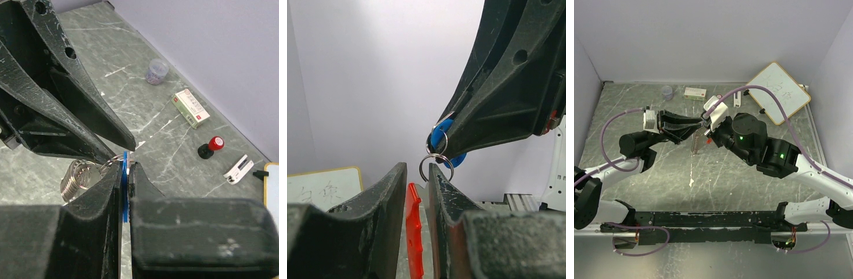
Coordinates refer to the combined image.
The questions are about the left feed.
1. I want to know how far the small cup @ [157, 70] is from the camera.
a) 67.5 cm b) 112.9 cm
a
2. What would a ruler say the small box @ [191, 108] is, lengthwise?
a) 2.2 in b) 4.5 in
b
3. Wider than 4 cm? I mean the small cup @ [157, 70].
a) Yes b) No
a
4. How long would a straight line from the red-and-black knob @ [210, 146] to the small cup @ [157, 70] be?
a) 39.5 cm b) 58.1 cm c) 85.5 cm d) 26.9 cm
d
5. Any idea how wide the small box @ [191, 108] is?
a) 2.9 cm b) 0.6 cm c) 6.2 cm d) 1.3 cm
c
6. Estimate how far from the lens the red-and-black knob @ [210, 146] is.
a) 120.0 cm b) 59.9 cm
b
